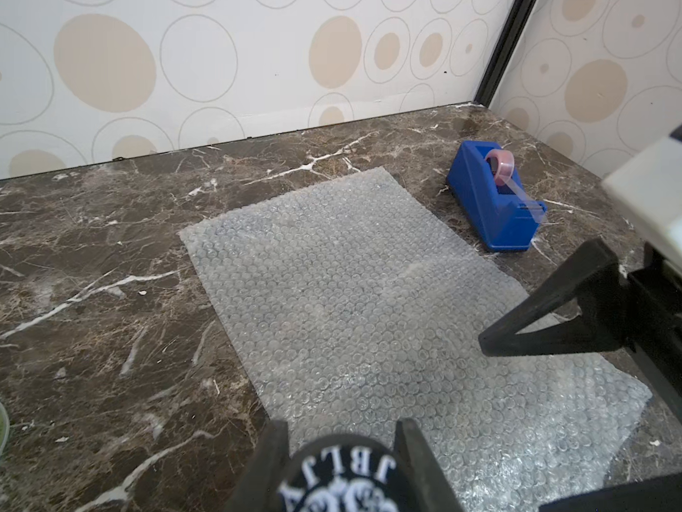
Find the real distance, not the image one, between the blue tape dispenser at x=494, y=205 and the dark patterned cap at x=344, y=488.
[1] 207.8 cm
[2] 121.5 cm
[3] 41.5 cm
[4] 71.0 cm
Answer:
3
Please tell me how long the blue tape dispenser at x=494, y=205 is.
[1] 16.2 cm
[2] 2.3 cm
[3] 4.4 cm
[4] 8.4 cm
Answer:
1
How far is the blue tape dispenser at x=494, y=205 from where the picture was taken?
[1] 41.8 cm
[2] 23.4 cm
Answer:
1
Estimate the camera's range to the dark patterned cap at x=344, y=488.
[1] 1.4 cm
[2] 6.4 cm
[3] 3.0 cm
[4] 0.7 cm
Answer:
2
